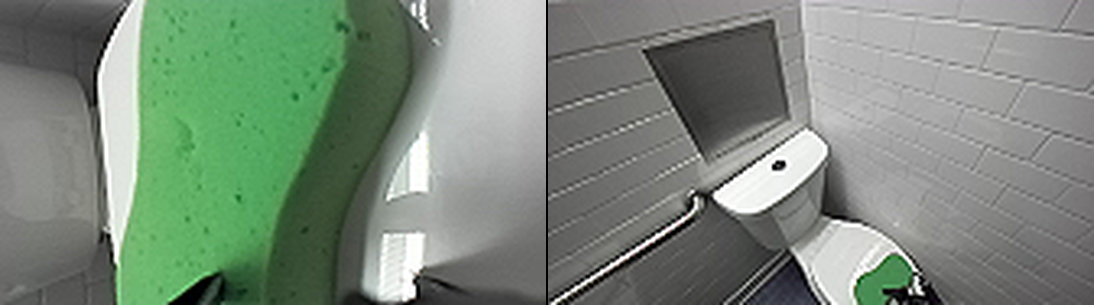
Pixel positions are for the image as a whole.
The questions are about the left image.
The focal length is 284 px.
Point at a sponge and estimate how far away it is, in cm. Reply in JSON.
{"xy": [239, 147], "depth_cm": 10.6}
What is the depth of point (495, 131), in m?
0.097
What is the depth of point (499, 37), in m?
0.096
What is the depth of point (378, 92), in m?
0.099
